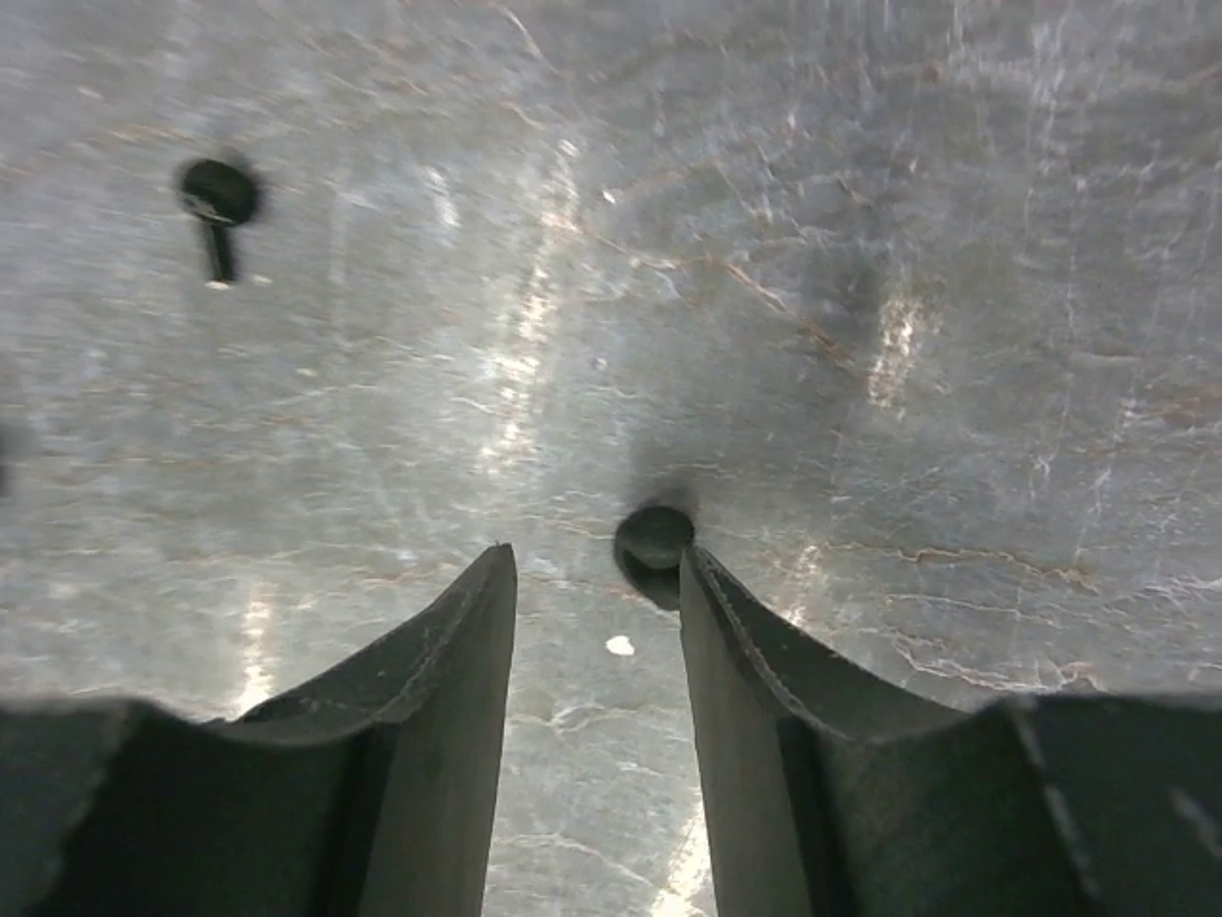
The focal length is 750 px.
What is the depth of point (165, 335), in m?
0.209
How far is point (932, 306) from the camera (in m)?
0.157
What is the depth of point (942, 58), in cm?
14.3
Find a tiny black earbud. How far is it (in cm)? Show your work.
Position in the image: (218, 191)
Edges: (200, 227), (259, 204)
Apparent size = sqrt((259 - 200)^2 + (227 - 204)^2) = 63 px
Real size: about 1.5 cm
Distance = focal length * real size / apparent size = 750 * 1.5 / 63 = 17.9 cm
